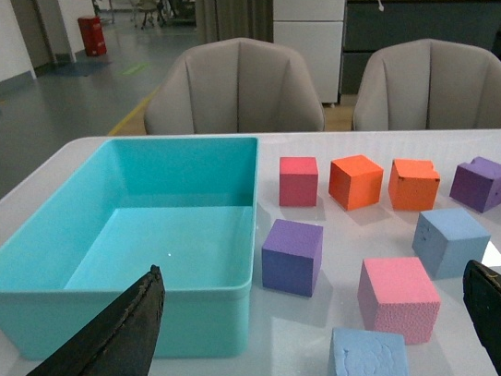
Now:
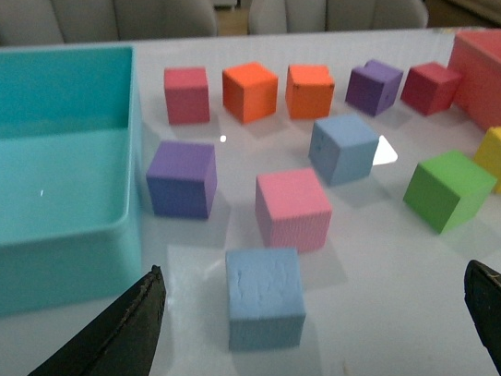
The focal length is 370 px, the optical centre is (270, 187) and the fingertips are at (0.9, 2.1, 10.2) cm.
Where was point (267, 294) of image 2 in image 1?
out of view
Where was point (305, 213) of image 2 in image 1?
[412, 302]
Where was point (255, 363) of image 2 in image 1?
out of view
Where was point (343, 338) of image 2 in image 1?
out of view
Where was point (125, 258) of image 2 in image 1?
[239, 321]
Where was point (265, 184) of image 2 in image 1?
[371, 268]
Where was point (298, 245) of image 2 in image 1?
[403, 334]
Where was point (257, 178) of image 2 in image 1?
[364, 262]
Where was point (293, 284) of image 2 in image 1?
[401, 372]
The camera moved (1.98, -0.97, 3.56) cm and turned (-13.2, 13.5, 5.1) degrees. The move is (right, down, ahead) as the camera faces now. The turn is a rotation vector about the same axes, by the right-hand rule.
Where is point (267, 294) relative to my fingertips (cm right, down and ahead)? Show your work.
Match in image 1: out of view, so can't triangulate
Estimated depth ≈ 27.4 cm
Right of the camera = (x - centre x) * depth / focal length = (267 - 270) * 27.4 / 370 = -0.2 cm
Down from the camera = (y - centre y) * depth / focal length = (294 - 187) * 27.4 / 370 = 7.9 cm
Offset = (right, down, depth) - fingertips = (-0.2, 7.9, 27.4) - (0.9, 2.1, 10.2) = (-1.1, 5.8, 17.2) cm
Between the fingers? no
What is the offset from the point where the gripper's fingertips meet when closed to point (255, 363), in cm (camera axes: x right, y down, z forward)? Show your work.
Match in image 1: out of view, so can't triangulate
Estimated depth ≈ 29.3 cm
Right of the camera ≈ -1.2 cm
Down from the camera ≈ 14.1 cm
Offset = (right, down, depth) - fingertips = (-1.2, 14.1, 29.3) - (0.9, 2.1, 10.2) = (-2.1, 12.0, 19.1) cm
Between the fingers? no
